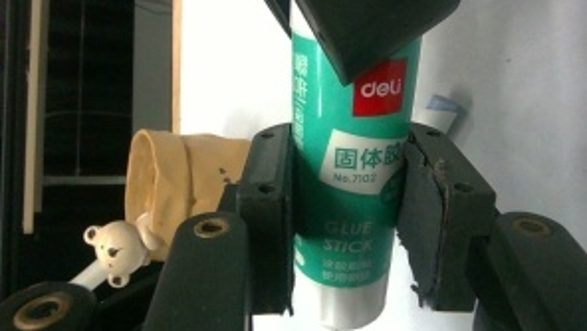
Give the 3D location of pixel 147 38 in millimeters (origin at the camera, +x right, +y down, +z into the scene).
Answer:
(-580, -507, 1709)

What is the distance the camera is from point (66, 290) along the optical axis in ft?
0.212

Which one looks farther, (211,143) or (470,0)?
(211,143)

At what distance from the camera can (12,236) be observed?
57.71 inches

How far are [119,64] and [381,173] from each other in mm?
1807

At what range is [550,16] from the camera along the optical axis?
13.0 cm

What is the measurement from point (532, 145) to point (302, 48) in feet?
0.317

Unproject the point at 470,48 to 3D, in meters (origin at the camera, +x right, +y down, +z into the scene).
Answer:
(0.066, -0.043, 0.155)

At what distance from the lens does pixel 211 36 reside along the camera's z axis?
1.239 ft

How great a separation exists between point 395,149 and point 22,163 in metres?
1.388

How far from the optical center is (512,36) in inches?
5.56

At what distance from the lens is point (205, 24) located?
1.283 ft

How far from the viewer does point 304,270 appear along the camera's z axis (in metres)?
0.101

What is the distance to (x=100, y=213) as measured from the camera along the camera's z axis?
1.665m

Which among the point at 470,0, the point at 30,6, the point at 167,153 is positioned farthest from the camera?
the point at 30,6

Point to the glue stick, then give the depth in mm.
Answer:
(352,175), 87 mm

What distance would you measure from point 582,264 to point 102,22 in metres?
1.849

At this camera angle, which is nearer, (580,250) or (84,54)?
(580,250)
